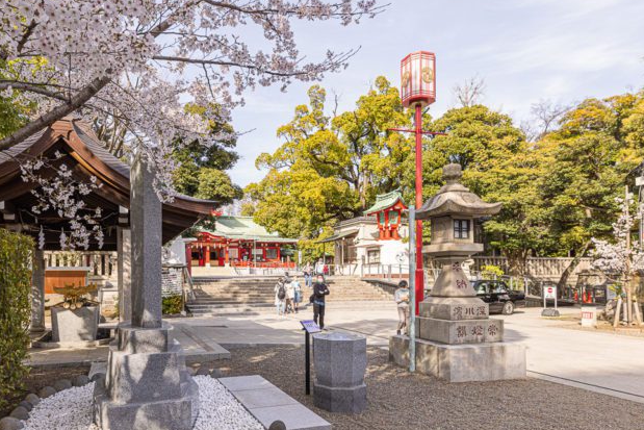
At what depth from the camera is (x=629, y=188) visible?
21.6 m

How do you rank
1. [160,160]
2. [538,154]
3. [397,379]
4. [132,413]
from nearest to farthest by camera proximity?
1. [132,413]
2. [160,160]
3. [397,379]
4. [538,154]

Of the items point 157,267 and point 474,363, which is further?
point 474,363

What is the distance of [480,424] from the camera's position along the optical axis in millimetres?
5520

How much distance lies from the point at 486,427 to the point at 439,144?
27.8m

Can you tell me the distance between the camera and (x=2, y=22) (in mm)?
3323

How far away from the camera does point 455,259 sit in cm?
869

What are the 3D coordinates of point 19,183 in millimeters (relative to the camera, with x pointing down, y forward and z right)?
(-563, 8418, -5472)

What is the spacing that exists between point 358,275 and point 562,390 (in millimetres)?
28489

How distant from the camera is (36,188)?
882 cm

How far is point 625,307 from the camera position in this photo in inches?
613

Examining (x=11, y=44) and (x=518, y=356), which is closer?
(x=11, y=44)

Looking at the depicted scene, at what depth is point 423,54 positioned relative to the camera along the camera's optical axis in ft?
32.9

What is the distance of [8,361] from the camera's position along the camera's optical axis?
5.23 m

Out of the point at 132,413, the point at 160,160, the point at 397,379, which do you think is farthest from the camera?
the point at 397,379

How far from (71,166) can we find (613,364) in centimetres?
1106

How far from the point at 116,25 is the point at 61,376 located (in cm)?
594

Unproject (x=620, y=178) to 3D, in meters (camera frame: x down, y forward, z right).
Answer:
(-1.60, 21.07, 13.16)

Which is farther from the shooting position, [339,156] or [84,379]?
[339,156]

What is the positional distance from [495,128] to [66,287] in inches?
1119

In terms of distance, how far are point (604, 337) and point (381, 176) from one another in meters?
23.3

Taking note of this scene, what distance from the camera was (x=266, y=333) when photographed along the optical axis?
13446 millimetres

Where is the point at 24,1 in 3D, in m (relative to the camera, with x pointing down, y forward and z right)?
(-1.37, 3.01, -1.91)
